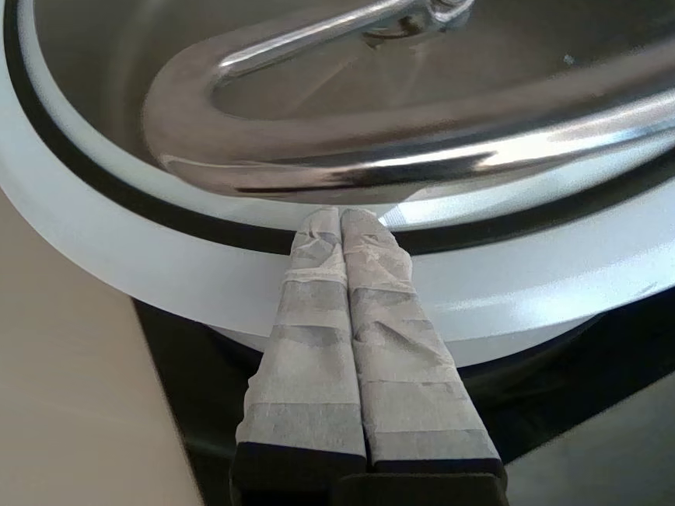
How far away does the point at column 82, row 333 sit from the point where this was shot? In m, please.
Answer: 0.261 meters
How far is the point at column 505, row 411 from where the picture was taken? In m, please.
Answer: 0.224 meters
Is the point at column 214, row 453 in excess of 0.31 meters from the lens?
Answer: nope
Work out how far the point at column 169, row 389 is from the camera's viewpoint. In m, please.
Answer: 0.242 meters
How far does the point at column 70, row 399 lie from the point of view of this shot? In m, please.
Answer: 0.247 meters
